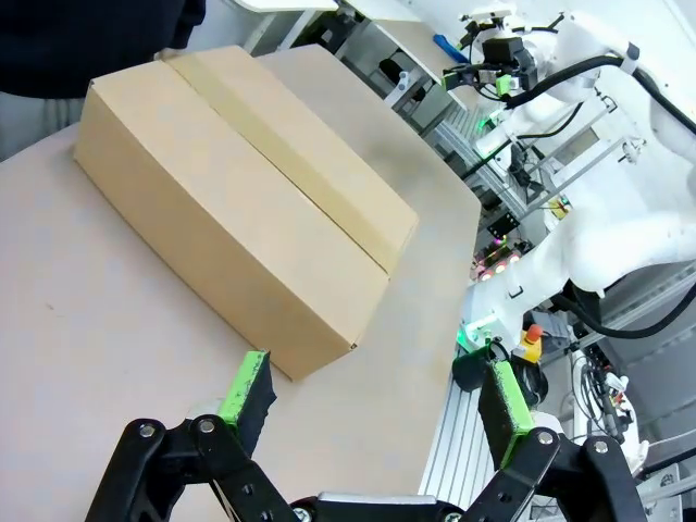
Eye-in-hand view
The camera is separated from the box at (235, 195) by 33 centimetres.
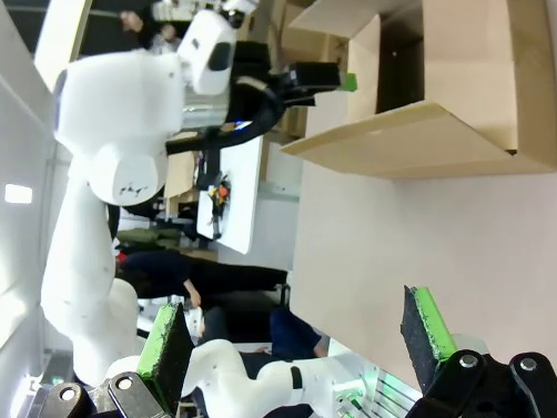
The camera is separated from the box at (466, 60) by 40 centimetres.
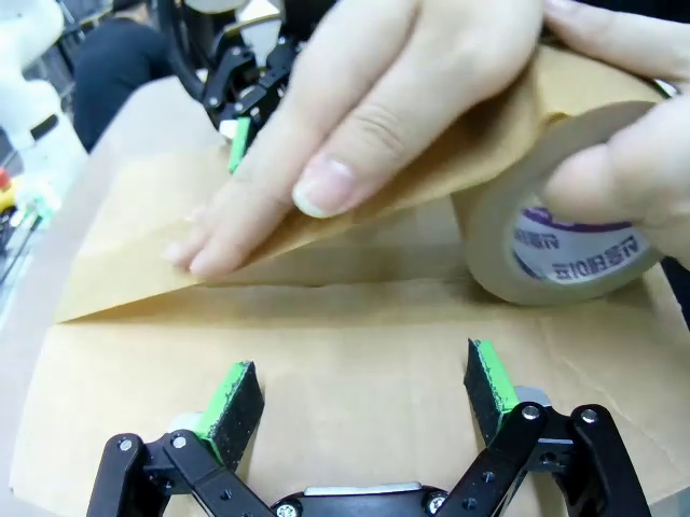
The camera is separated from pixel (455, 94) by 10 centimetres.
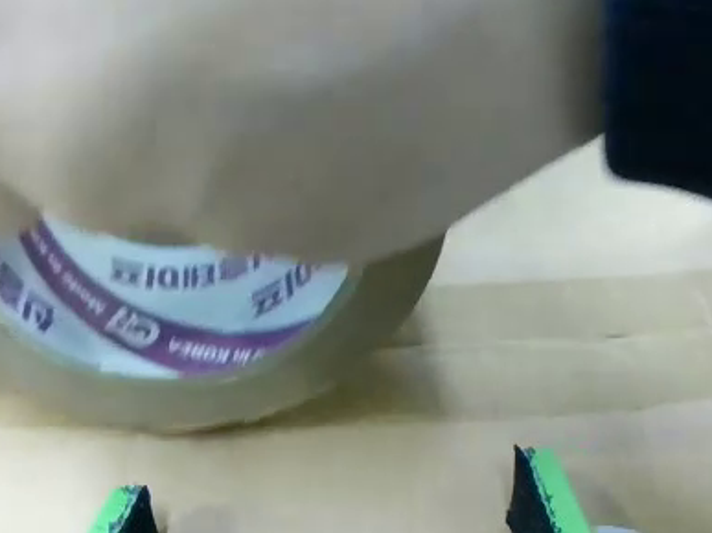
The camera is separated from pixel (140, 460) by 15 centimetres.
